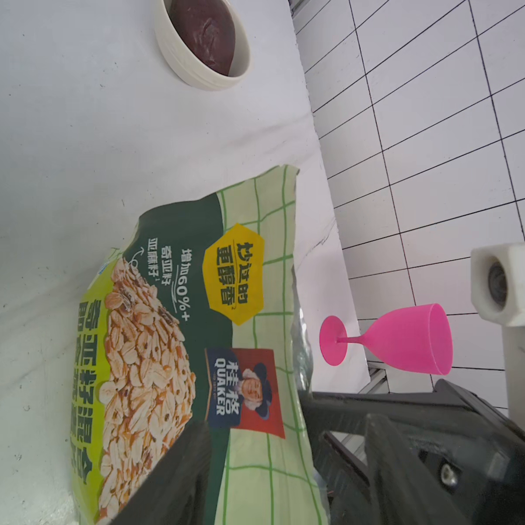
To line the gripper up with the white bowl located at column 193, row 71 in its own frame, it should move 8.7 centimetres left and 11.7 centimetres up.
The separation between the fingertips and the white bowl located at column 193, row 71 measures 33.7 centimetres.
